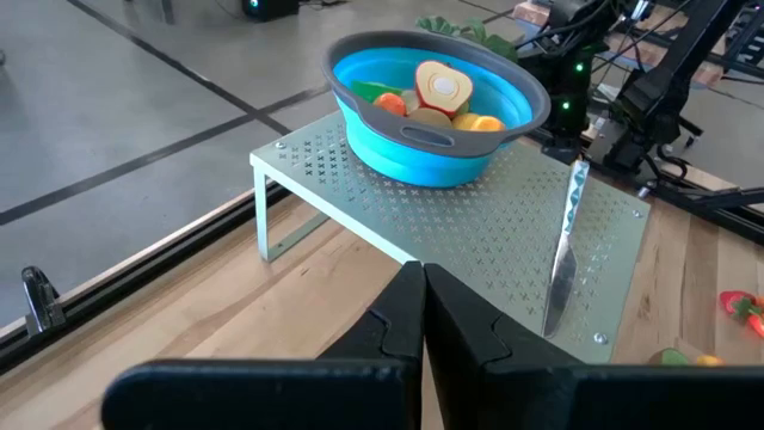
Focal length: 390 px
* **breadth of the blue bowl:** 15 centimeters.
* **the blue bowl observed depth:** 25 centimeters.
